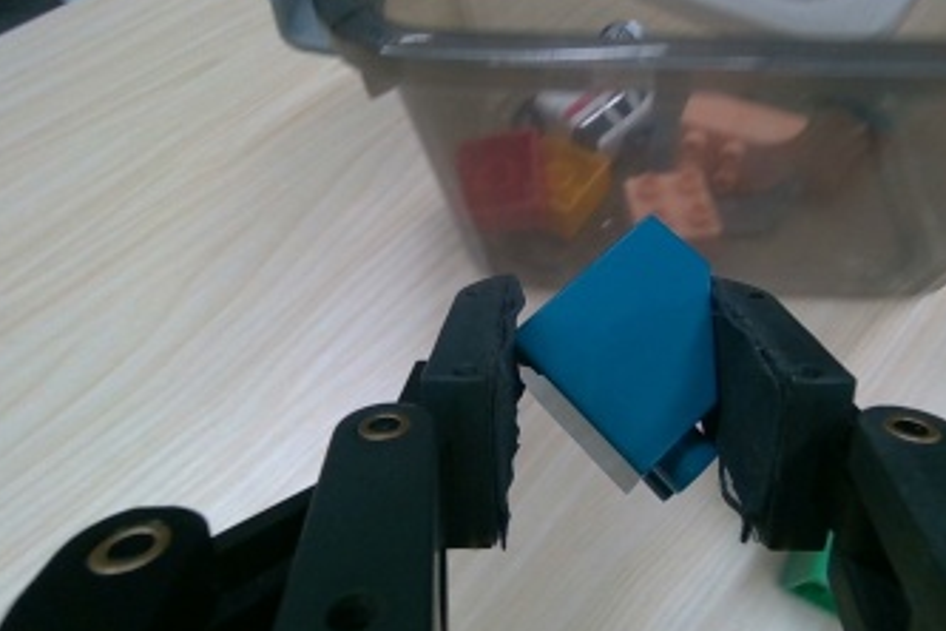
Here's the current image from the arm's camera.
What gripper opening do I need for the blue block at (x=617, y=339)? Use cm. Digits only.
3.2
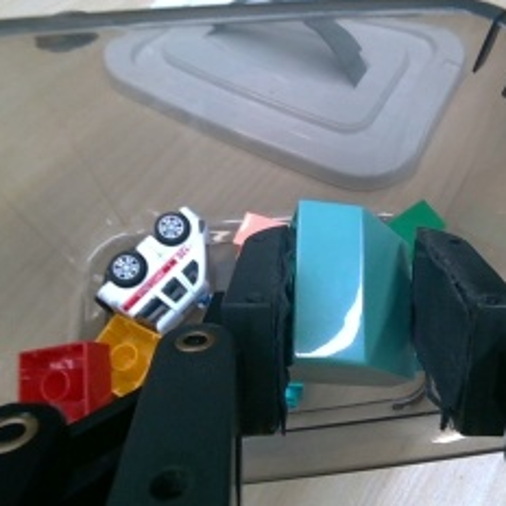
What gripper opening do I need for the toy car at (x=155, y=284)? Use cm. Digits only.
5.2
